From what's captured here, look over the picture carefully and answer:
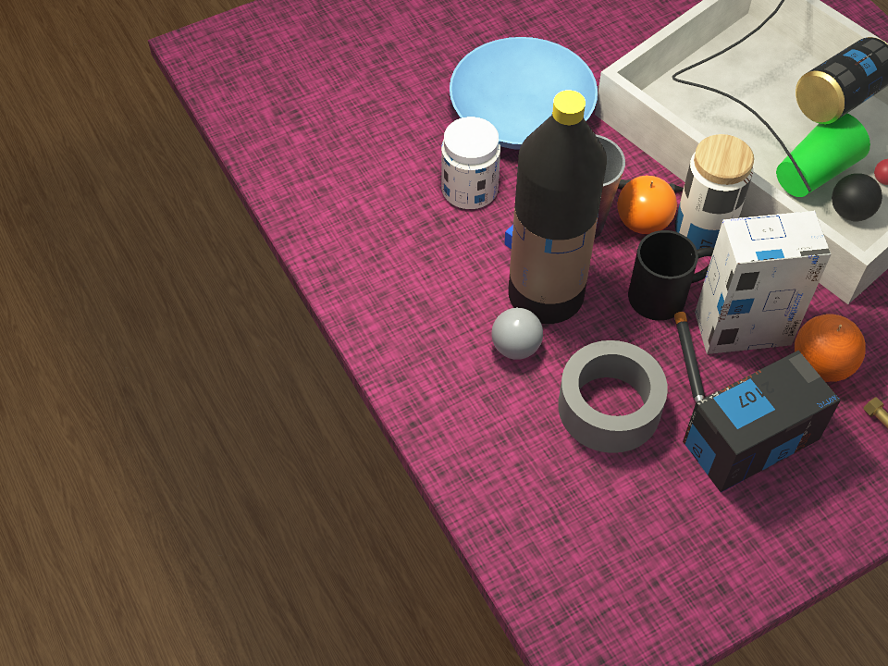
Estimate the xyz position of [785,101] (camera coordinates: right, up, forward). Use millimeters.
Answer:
(439, 298, 1583)

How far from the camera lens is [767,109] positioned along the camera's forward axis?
1.57 meters

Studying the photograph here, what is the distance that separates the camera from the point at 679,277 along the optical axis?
1333 mm

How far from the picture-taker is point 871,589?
2.16 m

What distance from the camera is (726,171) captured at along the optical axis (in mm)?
1344

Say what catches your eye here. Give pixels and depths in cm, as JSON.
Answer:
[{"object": "ball", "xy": [857, 197], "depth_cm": 143.2}, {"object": "box", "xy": [759, 420], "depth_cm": 123.1}]

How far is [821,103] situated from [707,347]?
1.089 feet

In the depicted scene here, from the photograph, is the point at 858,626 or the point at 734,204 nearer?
the point at 734,204

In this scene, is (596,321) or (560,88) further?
(560,88)

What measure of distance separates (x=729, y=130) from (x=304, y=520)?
1.09 m

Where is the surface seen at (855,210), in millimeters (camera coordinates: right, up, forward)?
(480, 143, 1438)

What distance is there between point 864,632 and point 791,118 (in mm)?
999

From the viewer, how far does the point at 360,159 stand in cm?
153.1

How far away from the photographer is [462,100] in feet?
5.09

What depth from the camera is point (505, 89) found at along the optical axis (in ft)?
5.22

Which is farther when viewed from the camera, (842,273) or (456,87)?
(456,87)

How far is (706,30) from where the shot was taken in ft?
5.29

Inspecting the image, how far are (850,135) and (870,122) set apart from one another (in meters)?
0.12
